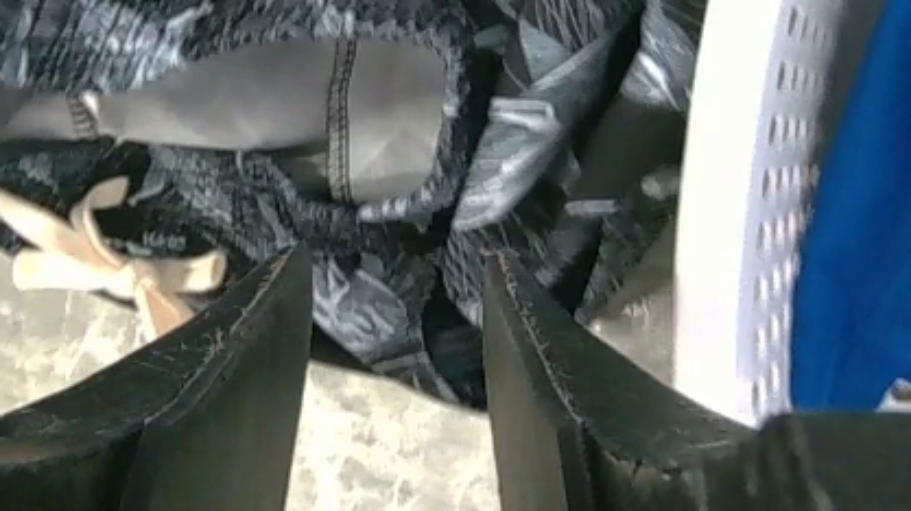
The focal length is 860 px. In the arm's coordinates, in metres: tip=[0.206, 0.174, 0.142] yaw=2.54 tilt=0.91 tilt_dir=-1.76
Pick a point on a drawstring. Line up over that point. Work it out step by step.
Drawstring: pixel (114, 256)
Spot straight below the gripper: (536, 222)
Gap right in the picture ~ -0.158 m
Gap up in the picture ~ -0.023 m
Picture right, in the arm's axes = (cos(yaw), sin(yaw)) = (cos(2.54), sin(2.54)) = (-0.824, 0.566)
Picture up, in the arm's axes = (-sin(yaw), cos(yaw)) = (-0.566, -0.824)
Move = gap right * picture right + gap up * picture up = -0.158 * (-0.824, 0.566) + (-0.023) * (-0.566, -0.824) = (0.143, -0.070) m
New position = tip + move = (0.206, 0.174) + (0.143, -0.070) = (0.349, 0.104) m
Distance to move = sqrt(0.143**2 + (-0.070)**2) = 0.159 m
Lined up to begin with (within 0.02 m)? 0.159 >= 0.02, so no
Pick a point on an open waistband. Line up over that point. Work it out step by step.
Open waistband: pixel (341, 114)
Spot straight below the gripper: (536, 222)
Gap right in the picture ~ -0.077 m
Gap up in the picture ~ 0.026 m
Picture right, in the arm's axes = (cos(yaw), sin(yaw)) = (cos(2.54), sin(2.54)) = (-0.824, 0.566)
Picture up, in the arm's axes = (-sin(yaw), cos(yaw)) = (-0.566, -0.824)
Move = gap right * picture right + gap up * picture up = -0.077 * (-0.824, 0.566) + 0.026 * (-0.566, -0.824) = (0.049, -0.065) m
New position = tip + move = (0.206, 0.174) + (0.049, -0.065) = (0.255, 0.109) m
Distance to move = sqrt(0.049**2 + (-0.065)**2) = 0.081 m
Lined up to begin with (within 0.02 m)? 0.081 >= 0.02, so no
